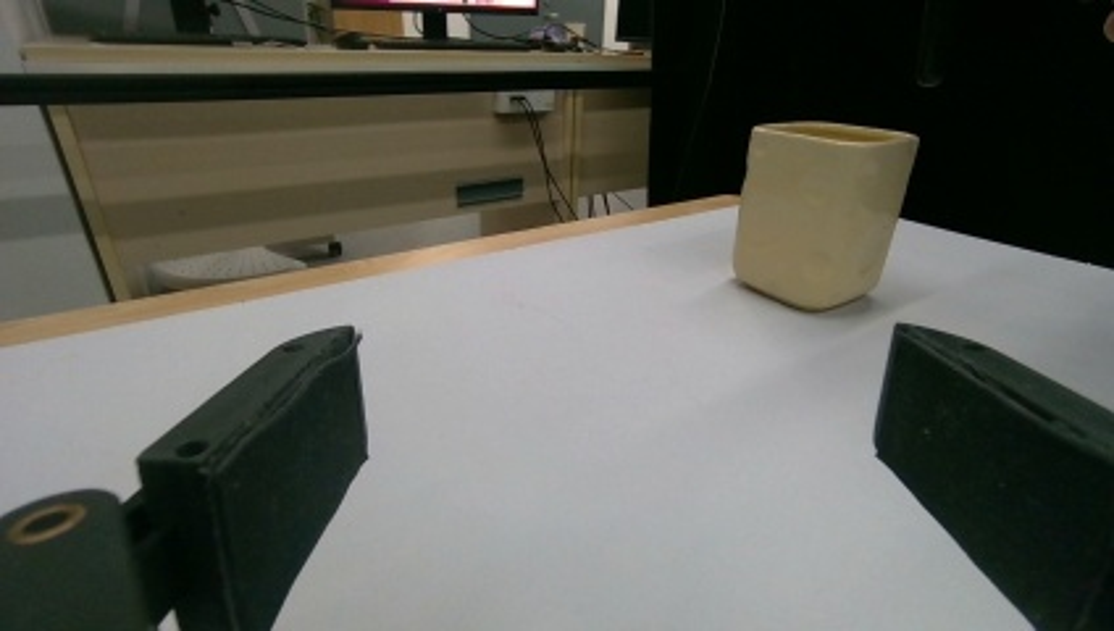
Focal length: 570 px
### Edge to edge, how wide is the cup at (823, 209)?
~9.6 cm

